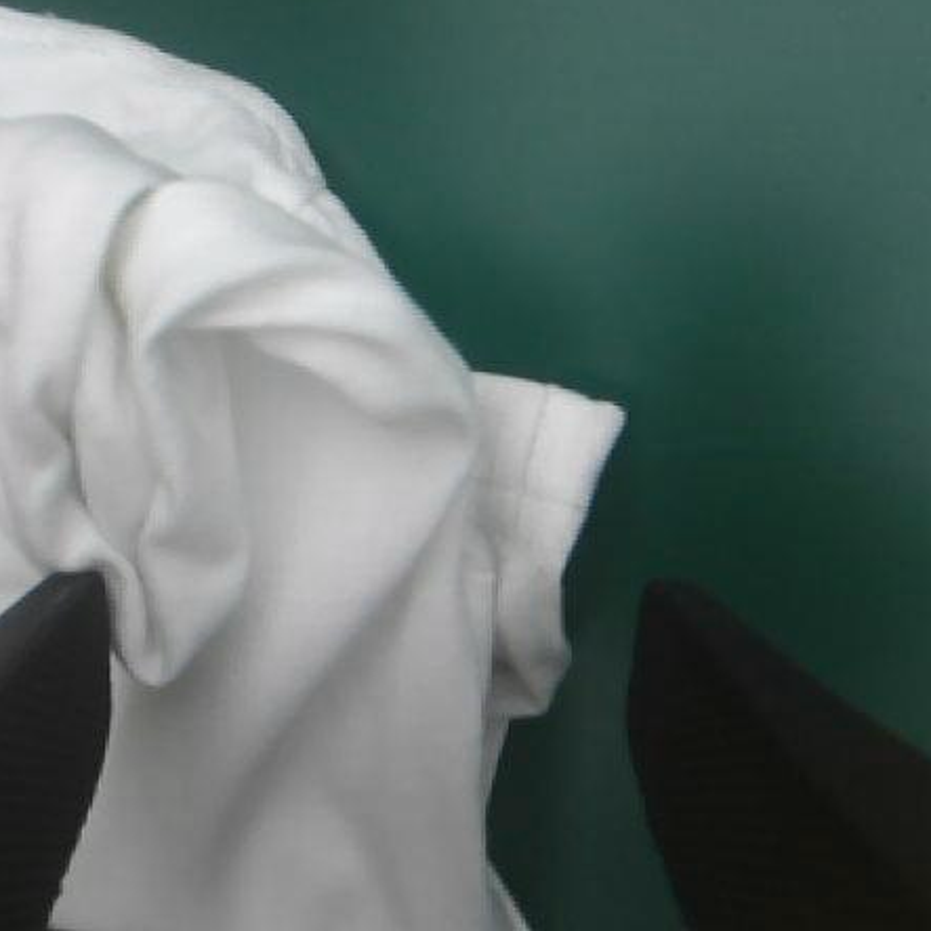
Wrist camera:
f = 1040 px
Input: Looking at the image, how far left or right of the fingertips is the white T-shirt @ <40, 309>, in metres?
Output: 0.038 metres left, roughly.
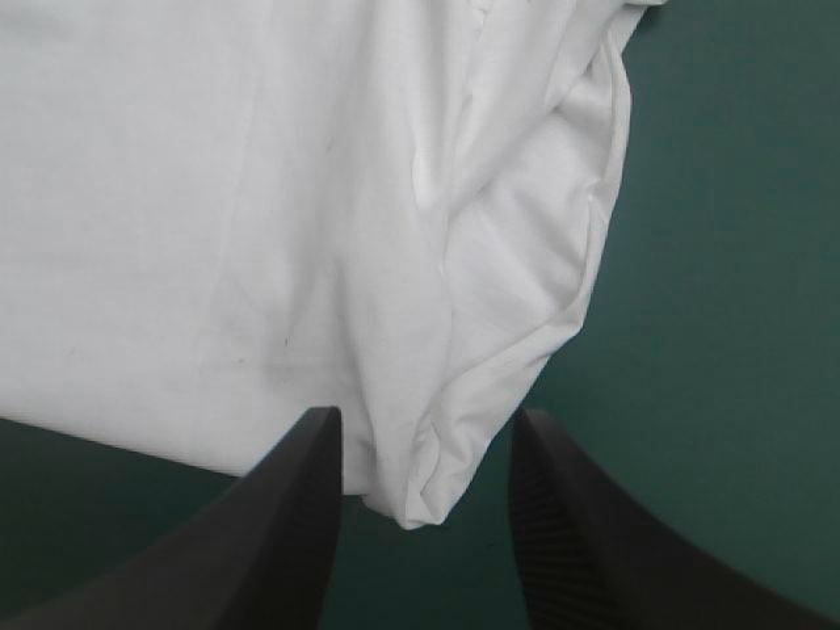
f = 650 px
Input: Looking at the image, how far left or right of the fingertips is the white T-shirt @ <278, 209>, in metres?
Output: 0.061 metres left, roughly.
